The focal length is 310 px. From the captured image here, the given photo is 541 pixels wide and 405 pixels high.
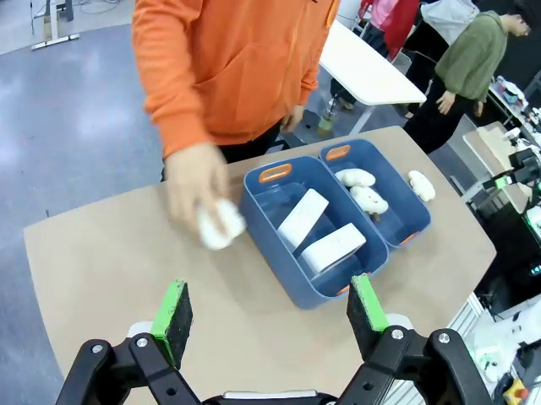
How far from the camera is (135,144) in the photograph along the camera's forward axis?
1620 mm

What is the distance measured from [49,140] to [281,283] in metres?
1.661

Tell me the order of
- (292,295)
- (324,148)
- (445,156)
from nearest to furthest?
1. (292,295)
2. (324,148)
3. (445,156)

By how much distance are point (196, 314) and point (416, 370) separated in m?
0.446

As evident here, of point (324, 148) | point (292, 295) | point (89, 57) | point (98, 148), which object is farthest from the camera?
point (89, 57)

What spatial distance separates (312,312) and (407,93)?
1225mm

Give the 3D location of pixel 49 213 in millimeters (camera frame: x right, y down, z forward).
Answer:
(-1084, 29, 1232)

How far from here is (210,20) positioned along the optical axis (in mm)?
461

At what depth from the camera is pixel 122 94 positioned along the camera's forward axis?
1.807 metres

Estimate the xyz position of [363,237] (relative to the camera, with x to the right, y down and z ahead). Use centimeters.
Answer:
(18.4, 6.0, 58.0)

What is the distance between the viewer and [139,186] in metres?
1.479

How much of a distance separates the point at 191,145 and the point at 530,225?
1.984m

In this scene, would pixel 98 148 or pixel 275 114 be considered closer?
pixel 275 114

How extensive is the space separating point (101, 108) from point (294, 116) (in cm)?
150.0

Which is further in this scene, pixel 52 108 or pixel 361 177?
pixel 52 108

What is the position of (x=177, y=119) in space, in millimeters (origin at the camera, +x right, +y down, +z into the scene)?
(-137, -130, 426)

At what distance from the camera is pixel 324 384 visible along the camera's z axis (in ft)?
1.556

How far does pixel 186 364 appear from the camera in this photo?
42.8 cm

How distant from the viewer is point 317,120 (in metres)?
1.715

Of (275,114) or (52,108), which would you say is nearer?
(275,114)

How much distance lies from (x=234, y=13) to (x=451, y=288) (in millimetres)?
809

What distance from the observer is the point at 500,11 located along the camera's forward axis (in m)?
2.062

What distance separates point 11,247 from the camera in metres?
1.070
